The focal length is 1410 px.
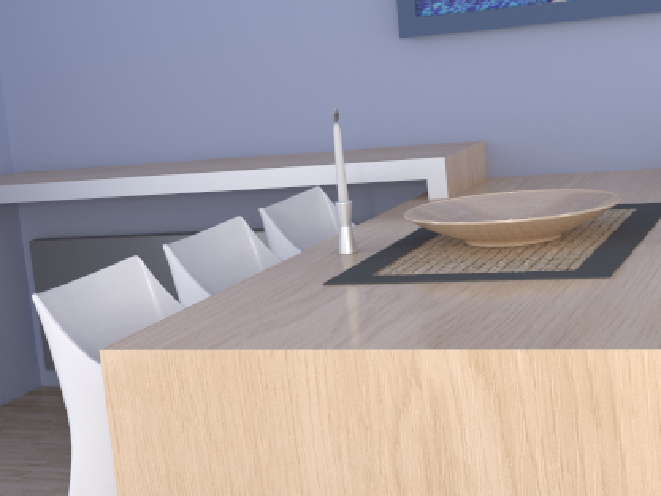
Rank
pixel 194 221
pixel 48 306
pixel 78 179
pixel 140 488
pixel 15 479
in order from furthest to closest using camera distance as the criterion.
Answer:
pixel 194 221
pixel 78 179
pixel 15 479
pixel 48 306
pixel 140 488

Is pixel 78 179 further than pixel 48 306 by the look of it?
Yes

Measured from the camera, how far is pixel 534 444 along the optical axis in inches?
89.7

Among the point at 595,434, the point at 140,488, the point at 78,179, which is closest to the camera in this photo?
the point at 595,434

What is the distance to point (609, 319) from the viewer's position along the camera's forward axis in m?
2.42

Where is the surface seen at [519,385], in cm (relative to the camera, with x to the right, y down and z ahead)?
(30, 22, 227)

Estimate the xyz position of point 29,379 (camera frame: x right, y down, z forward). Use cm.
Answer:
(-116, 51, 533)

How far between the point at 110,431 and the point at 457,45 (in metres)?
2.41

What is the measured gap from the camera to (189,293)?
3.29 m

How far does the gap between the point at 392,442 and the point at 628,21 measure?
2.42m

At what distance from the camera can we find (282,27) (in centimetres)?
480

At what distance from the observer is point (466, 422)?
2.31 metres

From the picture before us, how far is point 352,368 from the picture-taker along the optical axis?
237 cm

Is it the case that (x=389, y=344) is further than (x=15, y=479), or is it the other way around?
(x=15, y=479)

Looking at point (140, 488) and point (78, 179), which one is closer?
point (140, 488)

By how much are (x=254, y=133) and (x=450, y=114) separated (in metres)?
0.70

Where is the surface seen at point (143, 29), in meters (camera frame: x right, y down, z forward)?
(-0.67, -0.78, 4.99)

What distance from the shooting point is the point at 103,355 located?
2.54m

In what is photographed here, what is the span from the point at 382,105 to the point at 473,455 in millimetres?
2544

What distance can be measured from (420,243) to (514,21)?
1.31m

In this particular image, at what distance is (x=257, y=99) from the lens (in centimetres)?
488

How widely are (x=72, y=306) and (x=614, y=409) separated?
1253mm

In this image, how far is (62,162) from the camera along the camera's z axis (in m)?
5.20
